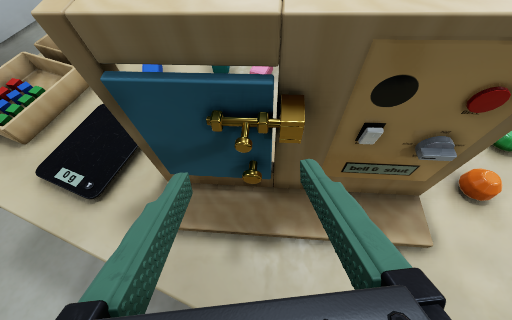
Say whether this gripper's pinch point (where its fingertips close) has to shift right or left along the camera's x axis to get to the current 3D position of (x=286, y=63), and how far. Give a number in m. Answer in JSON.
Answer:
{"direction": "right", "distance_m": 0.035}

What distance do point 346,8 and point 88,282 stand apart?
1.416 metres

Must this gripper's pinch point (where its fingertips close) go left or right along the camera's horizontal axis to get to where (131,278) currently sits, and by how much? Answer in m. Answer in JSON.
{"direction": "left", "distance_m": 0.035}

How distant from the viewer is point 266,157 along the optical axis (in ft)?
1.091

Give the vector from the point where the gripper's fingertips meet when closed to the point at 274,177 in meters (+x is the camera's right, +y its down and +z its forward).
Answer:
(0.040, 0.019, 0.251)

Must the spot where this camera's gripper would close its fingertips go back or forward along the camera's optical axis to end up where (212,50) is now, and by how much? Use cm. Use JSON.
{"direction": "forward", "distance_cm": 4.6}

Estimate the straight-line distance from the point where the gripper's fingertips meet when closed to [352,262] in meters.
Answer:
0.096

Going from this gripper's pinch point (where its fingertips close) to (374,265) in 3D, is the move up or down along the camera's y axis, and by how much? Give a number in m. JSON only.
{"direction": "down", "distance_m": 0.022}

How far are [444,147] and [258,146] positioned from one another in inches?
8.97

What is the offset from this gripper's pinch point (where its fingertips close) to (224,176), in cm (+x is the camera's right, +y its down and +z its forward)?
(-4.5, 1.6, 22.7)

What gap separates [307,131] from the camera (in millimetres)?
302

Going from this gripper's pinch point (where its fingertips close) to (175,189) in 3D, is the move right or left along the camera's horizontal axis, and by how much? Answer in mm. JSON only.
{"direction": "left", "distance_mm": 40}

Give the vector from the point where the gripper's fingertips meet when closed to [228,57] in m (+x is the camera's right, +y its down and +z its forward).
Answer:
(-0.018, -0.106, 0.051)

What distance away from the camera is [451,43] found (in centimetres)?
19.0

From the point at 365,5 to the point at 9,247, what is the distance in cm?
175.3

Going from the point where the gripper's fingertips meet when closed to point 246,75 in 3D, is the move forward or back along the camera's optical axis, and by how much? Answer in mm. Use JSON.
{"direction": "forward", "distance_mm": 59}

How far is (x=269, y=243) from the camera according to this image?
16.60 inches

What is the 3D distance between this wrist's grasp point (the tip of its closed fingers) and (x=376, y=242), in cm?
9.8

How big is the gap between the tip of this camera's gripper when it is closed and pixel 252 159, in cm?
17.3

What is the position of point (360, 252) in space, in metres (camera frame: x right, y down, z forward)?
(0.036, 0.032, 0.082)
